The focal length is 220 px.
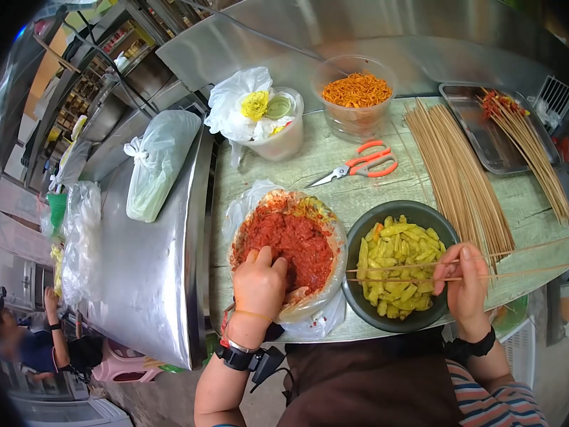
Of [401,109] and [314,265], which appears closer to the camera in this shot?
[314,265]

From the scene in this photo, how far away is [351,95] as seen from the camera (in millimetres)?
370

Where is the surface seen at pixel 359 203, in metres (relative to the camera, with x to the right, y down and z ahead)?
(0.148, -0.020, 0.418)

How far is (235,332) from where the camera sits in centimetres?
28.3

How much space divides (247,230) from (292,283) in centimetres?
13.0

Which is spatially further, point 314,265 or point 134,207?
point 134,207

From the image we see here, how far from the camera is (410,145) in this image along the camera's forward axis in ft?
1.378

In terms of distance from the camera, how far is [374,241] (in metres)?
0.351

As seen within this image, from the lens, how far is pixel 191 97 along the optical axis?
1.537ft

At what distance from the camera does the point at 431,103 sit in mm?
437

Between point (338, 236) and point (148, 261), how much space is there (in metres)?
0.390

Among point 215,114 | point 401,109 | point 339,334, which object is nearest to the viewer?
point 339,334

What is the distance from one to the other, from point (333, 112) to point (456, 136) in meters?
0.304

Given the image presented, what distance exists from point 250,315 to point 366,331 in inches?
8.29

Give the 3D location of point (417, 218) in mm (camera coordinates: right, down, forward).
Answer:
(234, 6, 334)

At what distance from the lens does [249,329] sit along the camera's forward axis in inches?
11.10

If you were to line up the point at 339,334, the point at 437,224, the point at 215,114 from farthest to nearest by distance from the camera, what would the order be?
the point at 215,114 → the point at 339,334 → the point at 437,224

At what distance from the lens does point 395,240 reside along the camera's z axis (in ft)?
1.104

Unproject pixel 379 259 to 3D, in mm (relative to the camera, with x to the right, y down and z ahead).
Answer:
(160, 77, 342)

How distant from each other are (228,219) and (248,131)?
18.7 cm

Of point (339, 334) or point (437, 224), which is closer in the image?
point (437, 224)

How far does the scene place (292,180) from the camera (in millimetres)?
487

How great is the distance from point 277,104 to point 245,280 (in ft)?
1.271
